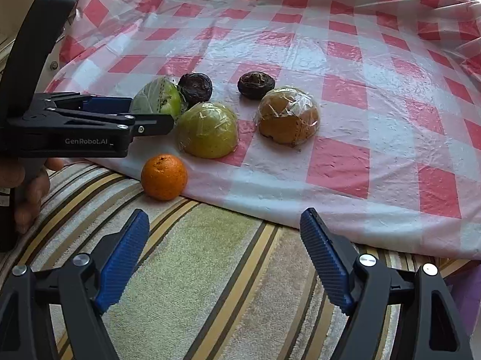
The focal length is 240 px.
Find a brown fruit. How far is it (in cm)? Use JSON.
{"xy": [288, 113], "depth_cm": 19.6}
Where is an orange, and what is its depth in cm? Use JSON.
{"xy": [164, 173], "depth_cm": 17.3}
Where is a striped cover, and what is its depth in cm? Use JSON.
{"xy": [224, 308], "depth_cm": 10.9}
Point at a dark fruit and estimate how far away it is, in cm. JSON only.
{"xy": [256, 83], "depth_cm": 24.4}
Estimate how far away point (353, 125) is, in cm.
21.5
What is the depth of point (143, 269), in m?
0.12
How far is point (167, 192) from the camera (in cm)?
17.5
